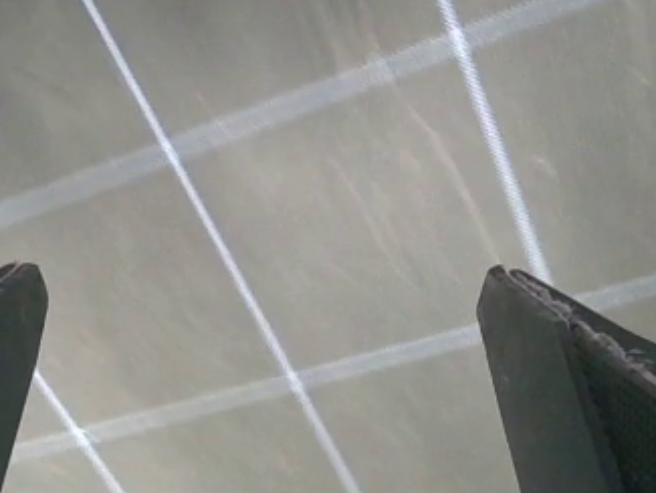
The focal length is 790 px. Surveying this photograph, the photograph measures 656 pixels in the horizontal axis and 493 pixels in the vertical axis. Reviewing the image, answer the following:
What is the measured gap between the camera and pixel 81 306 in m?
0.31

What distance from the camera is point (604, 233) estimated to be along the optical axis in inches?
10.89

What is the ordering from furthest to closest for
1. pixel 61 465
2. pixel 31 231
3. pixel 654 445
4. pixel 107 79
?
pixel 61 465, pixel 31 231, pixel 107 79, pixel 654 445

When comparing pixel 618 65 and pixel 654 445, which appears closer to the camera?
pixel 654 445

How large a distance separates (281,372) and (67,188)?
11.1 centimetres

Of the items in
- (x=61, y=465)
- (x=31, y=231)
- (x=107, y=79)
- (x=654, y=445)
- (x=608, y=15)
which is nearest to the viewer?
(x=654, y=445)

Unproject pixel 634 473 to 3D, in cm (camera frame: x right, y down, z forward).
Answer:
(3.4, 2.5, 9.2)

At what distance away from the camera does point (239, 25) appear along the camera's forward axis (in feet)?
0.81

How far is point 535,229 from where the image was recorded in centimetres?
27.8

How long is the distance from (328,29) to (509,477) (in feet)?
0.67

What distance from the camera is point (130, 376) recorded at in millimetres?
328

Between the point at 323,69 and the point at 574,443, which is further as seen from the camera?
the point at 323,69

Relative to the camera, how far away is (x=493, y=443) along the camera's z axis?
13.07 inches

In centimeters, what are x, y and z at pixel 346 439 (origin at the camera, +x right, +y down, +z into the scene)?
(0.7, 8.0, 33.7)

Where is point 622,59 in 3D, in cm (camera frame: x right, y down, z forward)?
(9.0, -5.7, 24.4)

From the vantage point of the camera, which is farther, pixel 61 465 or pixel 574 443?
pixel 61 465

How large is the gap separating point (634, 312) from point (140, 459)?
0.21 metres

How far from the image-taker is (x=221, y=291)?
302 millimetres

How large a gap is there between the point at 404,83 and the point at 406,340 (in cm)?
10.4

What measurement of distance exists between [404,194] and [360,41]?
0.06 metres

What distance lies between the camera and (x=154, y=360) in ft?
1.06

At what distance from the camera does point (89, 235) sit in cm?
29.2

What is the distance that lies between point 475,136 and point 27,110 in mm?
153
